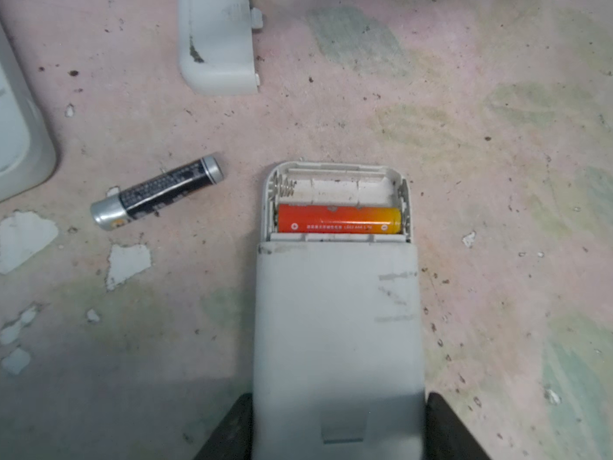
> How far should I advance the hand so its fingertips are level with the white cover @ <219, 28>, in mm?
about 68 mm
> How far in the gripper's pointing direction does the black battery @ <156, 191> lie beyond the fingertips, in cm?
about 3.9 cm
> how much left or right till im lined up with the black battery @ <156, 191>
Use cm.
6.3 cm left
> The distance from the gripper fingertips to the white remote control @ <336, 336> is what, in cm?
about 2.4 cm
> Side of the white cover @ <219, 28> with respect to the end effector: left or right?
left
